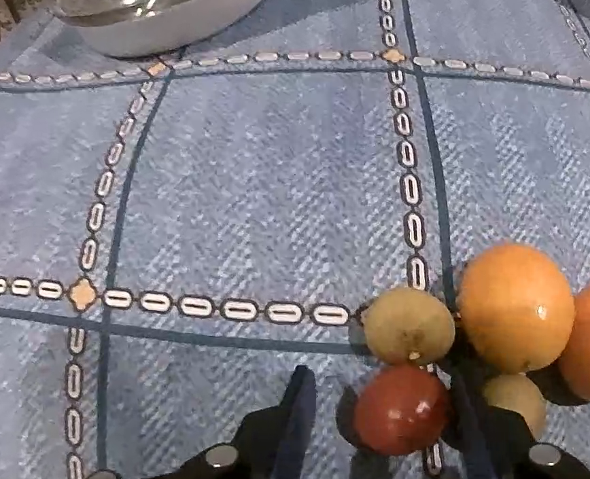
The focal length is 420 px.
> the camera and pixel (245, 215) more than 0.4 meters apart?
no
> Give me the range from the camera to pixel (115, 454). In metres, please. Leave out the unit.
0.122
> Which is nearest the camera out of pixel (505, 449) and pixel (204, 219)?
pixel (505, 449)
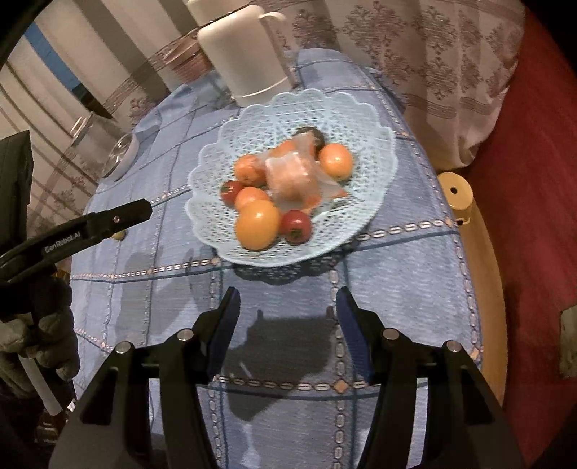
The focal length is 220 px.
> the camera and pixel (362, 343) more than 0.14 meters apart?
no
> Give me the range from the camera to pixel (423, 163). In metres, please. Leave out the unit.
0.210
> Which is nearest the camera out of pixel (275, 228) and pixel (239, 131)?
pixel (275, 228)
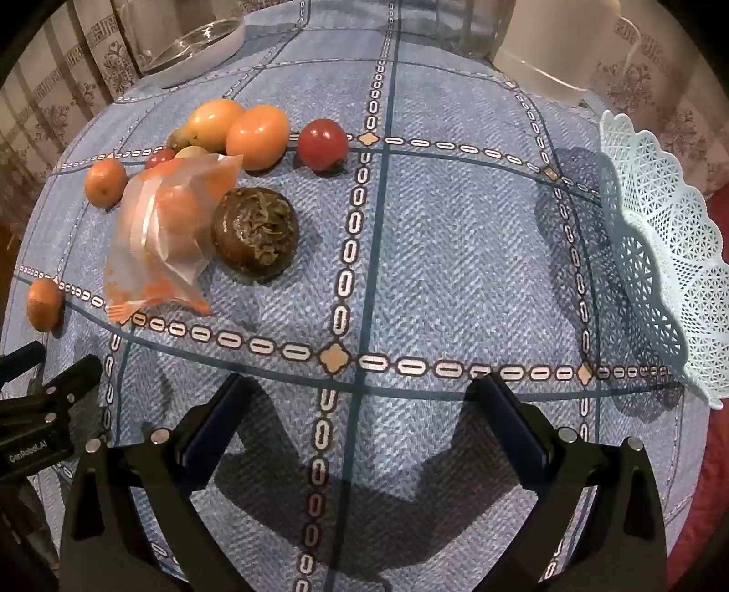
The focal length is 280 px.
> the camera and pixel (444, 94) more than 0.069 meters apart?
yes
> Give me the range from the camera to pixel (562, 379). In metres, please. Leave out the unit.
0.098
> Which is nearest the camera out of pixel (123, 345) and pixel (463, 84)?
pixel (123, 345)
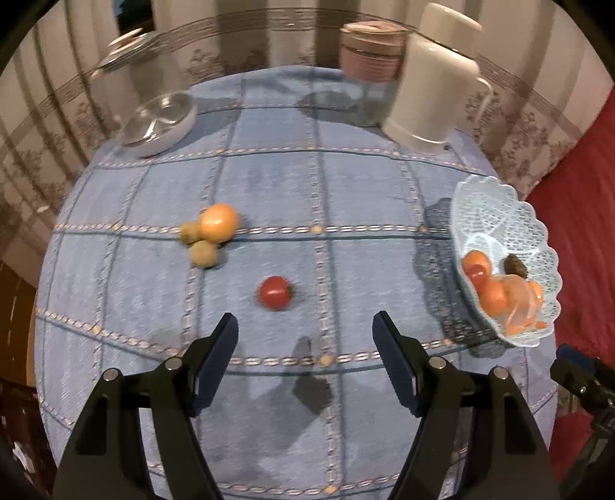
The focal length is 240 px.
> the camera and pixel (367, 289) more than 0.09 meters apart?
yes
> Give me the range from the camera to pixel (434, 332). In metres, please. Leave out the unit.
0.201
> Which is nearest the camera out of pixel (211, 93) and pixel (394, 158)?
pixel (394, 158)
